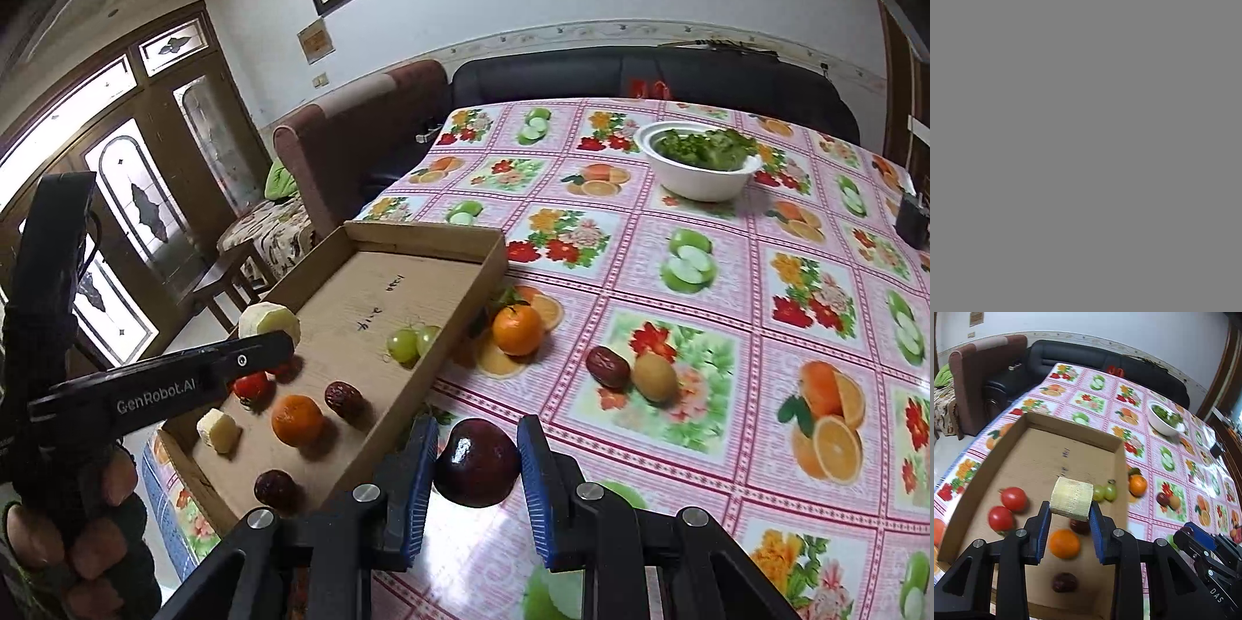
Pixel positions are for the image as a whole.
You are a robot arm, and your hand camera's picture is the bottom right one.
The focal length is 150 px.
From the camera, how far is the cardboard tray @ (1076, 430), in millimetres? 277 millimetres
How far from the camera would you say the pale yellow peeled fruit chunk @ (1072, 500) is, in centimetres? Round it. 11 centimetres
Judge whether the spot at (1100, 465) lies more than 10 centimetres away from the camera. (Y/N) Y
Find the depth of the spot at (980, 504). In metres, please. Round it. 0.16 metres
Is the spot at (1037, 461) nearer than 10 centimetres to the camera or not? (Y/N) N
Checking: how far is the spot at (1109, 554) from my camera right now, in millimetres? 66 millimetres
